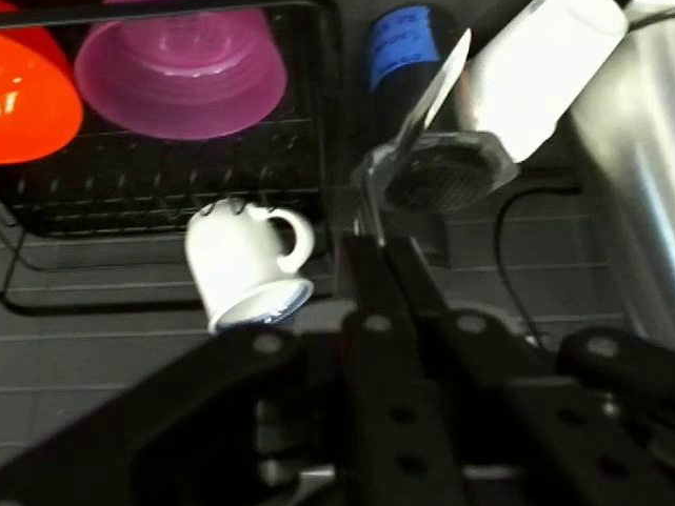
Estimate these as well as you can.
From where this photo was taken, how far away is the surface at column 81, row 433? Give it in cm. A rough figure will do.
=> 10 cm
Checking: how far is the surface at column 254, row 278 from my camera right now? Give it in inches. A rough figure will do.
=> 24 in
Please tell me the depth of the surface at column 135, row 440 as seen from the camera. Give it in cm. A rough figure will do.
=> 10 cm
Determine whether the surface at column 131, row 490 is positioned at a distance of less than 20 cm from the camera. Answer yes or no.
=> yes
